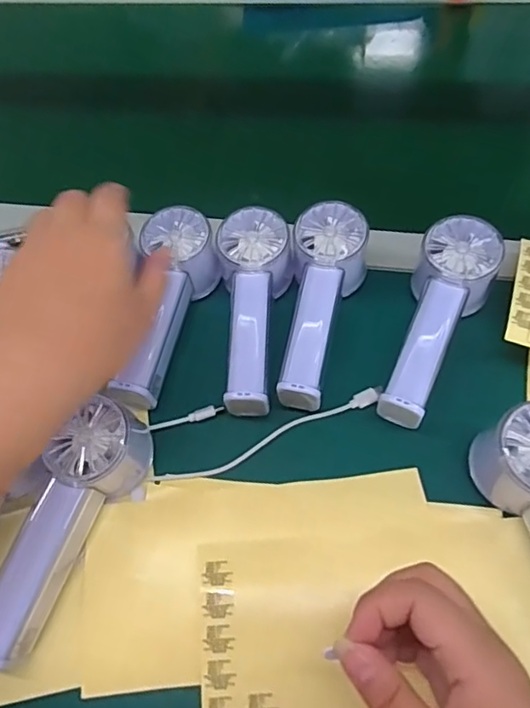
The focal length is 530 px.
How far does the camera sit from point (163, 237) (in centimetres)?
40.9

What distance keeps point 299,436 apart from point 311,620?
0.115m

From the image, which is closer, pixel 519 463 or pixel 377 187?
pixel 519 463

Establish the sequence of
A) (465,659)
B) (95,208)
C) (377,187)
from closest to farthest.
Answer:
1. (465,659)
2. (95,208)
3. (377,187)

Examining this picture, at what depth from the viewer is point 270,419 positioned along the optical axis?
0.386 meters

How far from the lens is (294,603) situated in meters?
0.319

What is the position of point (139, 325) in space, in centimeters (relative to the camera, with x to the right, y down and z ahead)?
(-7.3, -1.7, 30.6)

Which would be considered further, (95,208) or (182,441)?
(182,441)

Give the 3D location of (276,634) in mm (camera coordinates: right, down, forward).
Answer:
(6, 158, 314)

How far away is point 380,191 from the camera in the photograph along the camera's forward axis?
114.3 centimetres

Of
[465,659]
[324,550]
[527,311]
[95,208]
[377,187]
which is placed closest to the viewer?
[465,659]

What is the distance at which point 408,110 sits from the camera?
3.393 feet

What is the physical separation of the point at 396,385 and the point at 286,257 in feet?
0.430

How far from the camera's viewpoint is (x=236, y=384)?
364mm

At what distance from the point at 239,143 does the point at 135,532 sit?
43.80 inches

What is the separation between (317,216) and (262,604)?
0.878 ft

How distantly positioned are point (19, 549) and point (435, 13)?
751mm

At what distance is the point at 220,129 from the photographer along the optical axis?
4.247 feet

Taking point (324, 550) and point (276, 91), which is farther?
point (276, 91)

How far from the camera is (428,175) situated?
1.077 m

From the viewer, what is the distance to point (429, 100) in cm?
101.0

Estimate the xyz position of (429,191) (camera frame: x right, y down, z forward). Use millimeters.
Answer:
(338, -337, 1089)

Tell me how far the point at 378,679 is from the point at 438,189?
101.1 centimetres
